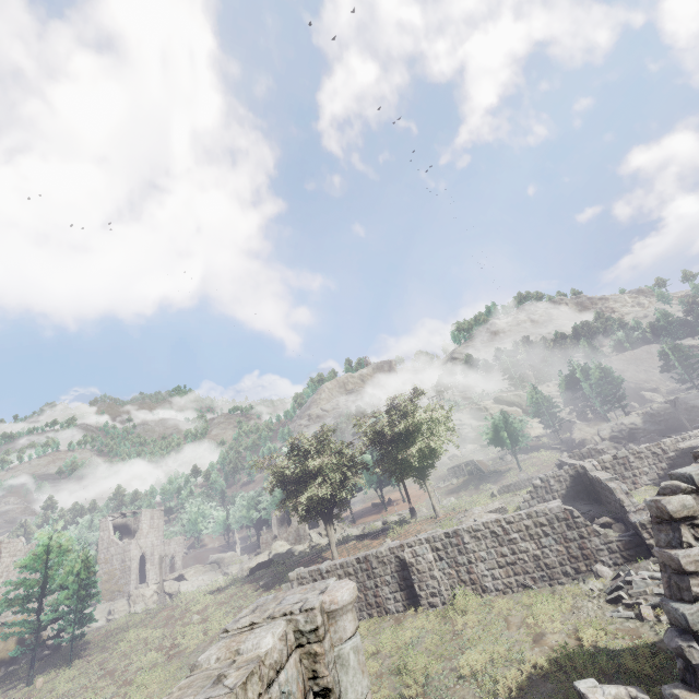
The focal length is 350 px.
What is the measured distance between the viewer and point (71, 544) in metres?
30.2

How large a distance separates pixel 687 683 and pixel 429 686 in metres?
7.67

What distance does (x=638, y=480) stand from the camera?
22297 millimetres

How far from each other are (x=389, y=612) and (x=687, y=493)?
48.7ft

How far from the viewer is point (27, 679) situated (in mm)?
25328

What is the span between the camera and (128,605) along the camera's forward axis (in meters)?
44.2

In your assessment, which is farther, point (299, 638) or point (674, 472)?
point (674, 472)

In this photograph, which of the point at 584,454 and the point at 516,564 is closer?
the point at 516,564

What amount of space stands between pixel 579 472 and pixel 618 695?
18205 mm

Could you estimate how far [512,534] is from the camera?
1625 centimetres

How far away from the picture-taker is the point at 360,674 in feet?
14.3

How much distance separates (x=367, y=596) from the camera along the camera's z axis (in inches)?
711

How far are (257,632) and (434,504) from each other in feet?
95.8

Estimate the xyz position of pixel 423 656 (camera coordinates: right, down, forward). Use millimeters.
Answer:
(2703, 11271, 12812)

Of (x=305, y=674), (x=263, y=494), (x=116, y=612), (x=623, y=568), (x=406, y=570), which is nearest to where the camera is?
(x=305, y=674)

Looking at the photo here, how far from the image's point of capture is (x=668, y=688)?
7371mm

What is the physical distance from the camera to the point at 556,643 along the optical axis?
11906 mm

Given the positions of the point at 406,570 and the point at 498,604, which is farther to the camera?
the point at 406,570

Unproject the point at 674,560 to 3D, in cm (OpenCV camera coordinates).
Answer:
(721, 469, 776)

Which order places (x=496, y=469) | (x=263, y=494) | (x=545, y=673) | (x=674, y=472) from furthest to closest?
(x=263, y=494) > (x=496, y=469) > (x=545, y=673) > (x=674, y=472)

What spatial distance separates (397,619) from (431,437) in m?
13.7

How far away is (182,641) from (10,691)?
15.2m

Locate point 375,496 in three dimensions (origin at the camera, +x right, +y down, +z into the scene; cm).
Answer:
(563, 3221, 7662)
